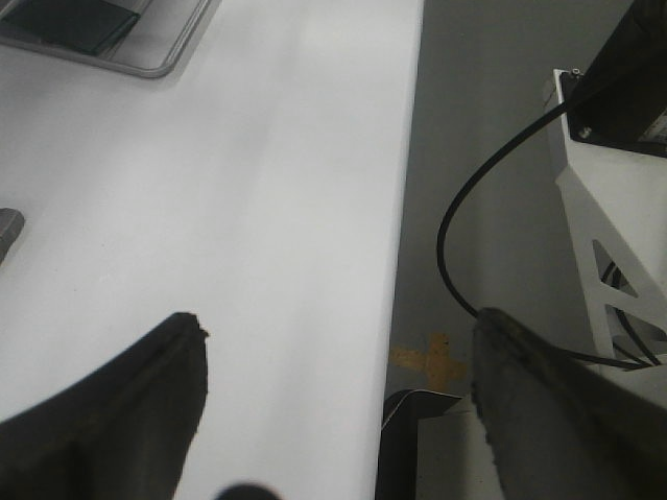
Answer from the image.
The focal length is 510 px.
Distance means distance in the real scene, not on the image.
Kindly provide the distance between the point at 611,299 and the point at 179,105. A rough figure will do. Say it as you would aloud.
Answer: Thirty-eight centimetres
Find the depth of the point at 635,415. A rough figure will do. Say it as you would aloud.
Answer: Seven centimetres
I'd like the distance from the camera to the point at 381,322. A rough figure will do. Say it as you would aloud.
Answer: Thirty centimetres
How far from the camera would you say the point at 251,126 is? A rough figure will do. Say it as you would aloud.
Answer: Thirty-six centimetres
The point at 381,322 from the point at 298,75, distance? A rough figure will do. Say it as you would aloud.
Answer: Twenty-one centimetres
